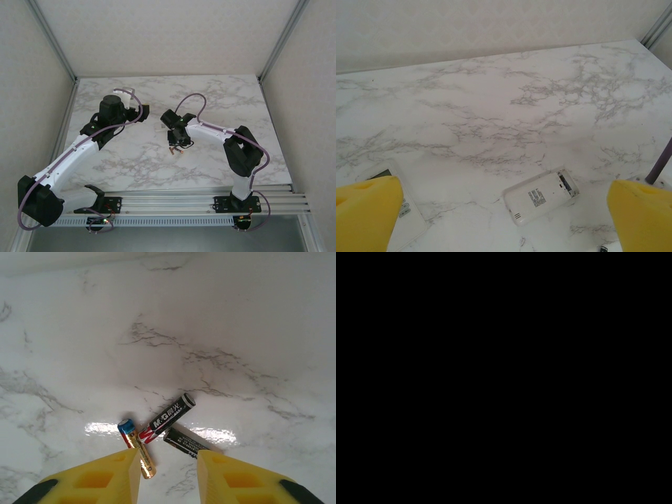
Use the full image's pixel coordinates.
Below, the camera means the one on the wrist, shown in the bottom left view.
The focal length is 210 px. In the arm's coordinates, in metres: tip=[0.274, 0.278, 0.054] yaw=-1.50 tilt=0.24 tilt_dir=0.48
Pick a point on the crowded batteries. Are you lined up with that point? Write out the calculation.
Crowded batteries: pixel (167, 420)
Spot straight below the gripper: (174, 425)
Error right in the picture ≈ -0.005 m
Error up in the picture ≈ 0.004 m
Picture right, in the arm's axes = (cos(yaw), sin(yaw)) = (cos(-1.50), sin(-1.50)) = (0.071, -0.997)
Picture up, in the arm's axes = (-sin(yaw), cos(yaw)) = (0.997, 0.071)
Move = error right · picture right + error up · picture up = -0.005 · (0.071, -0.997) + 0.004 · (0.997, 0.071) = (0.004, 0.005) m
New position = tip + move = (0.274, 0.278) + (0.004, 0.005) = (0.278, 0.283) m
Length of the move = √(0.004² + 0.005²) = 0.006 m
Lined up (within 0.02 m)? 0.006 < 0.02, so yes
